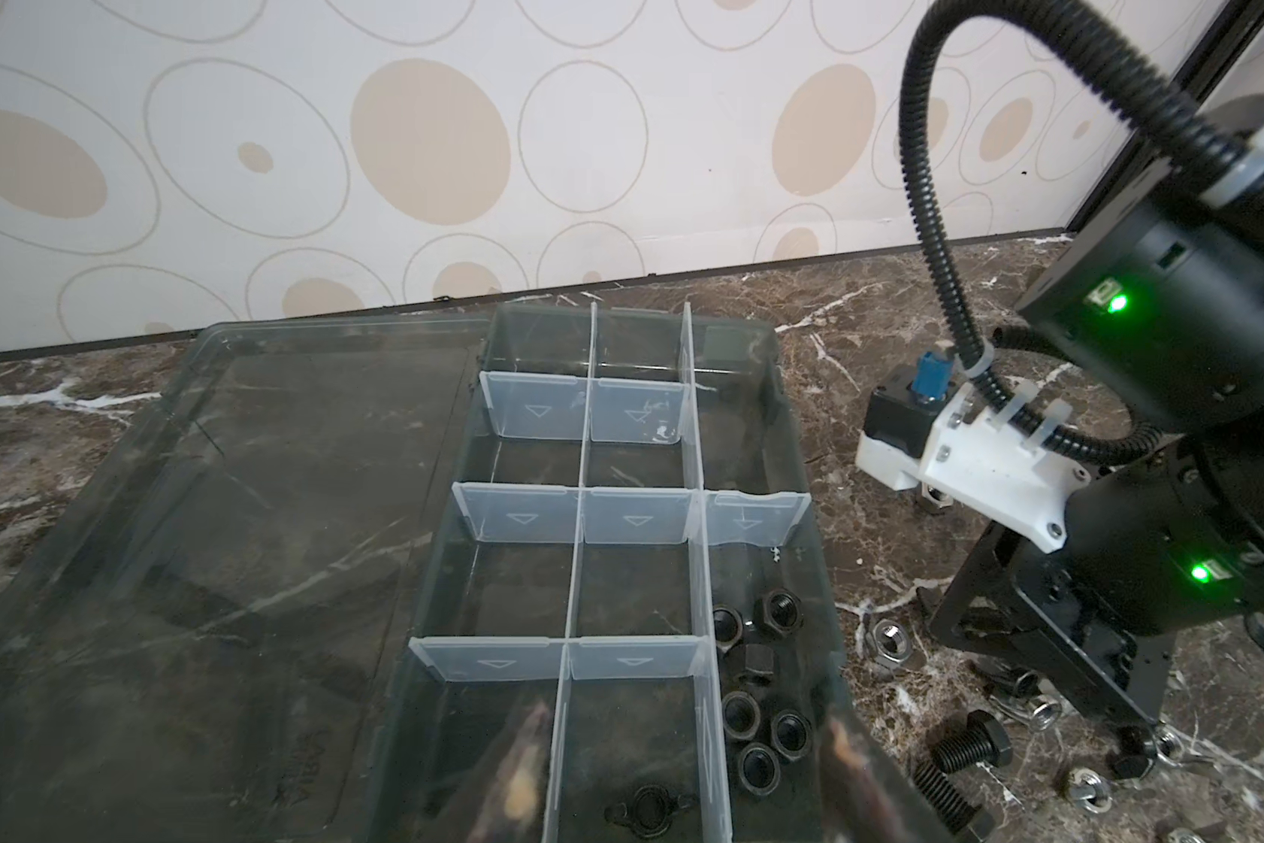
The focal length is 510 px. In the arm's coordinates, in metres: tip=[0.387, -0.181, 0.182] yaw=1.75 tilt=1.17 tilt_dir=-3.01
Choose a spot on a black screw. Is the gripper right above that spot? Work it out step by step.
Black screw: at (981, 744)
Where the gripper would land: (641, 831)
Error right in the image ≈ 0.166 m
Error up in the image ≈ 0.033 m
Image right, in the arm's axes = (cos(yaw), sin(yaw)) = (cos(1.75), sin(1.75)) = (-0.178, 0.984)
Image up, in the arm's axes = (-sin(yaw), cos(yaw)) = (-0.984, -0.178)
Move = error right × image right + error up × image up = 0.166 × (-0.178, 0.984) + 0.033 × (-0.984, -0.178) = (-0.062, 0.157) m
New position = tip + move = (0.387, -0.181) + (-0.062, 0.157) = (0.325, -0.024) m
Distance to move = √((-0.062)² + 0.157²) = 0.169 m
Lined up (within 0.02 m)? 0.169 ≥ 0.02, so no
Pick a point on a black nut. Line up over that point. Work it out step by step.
Black nut: at (781, 612)
Where the gripper would land: (641, 831)
Error right in the image ≈ 0.074 m
Error up in the image ≈ 0.094 m
Image right, in the arm's axes = (cos(yaw), sin(yaw)) = (cos(1.75), sin(1.75)) = (-0.178, 0.984)
Image up, in the arm's axes = (-sin(yaw), cos(yaw)) = (-0.984, -0.178)
Move = error right × image right + error up × image up = 0.074 × (-0.178, 0.984) + 0.094 × (-0.984, -0.178) = (-0.106, 0.056) m
New position = tip + move = (0.387, -0.181) + (-0.106, 0.056) = (0.281, -0.125) m
Distance to move = √((-0.106)² + 0.056²) = 0.120 m
Already lined up (within 0.02 m)? 0.120 ≥ 0.02, so no
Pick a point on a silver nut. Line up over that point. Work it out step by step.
Silver nut: at (1087, 787)
Where the gripper would land: (641, 831)
Error right in the image ≈ 0.219 m
Error up in the image ≈ 0.017 m
Image right, in the arm's axes = (cos(yaw), sin(yaw)) = (cos(1.75), sin(1.75)) = (-0.178, 0.984)
Image up, in the arm's axes = (-sin(yaw), cos(yaw)) = (-0.984, -0.178)
Move = error right × image right + error up × image up = 0.219 × (-0.178, 0.984) + 0.017 × (-0.984, -0.178) = (-0.056, 0.212) m
New position = tip + move = (0.387, -0.181) + (-0.056, 0.212) = (0.331, 0.031) m
Distance to move = √((-0.056)² + 0.212²) = 0.219 m
Already lined up (within 0.02 m)? 0.219 ≥ 0.02, so no
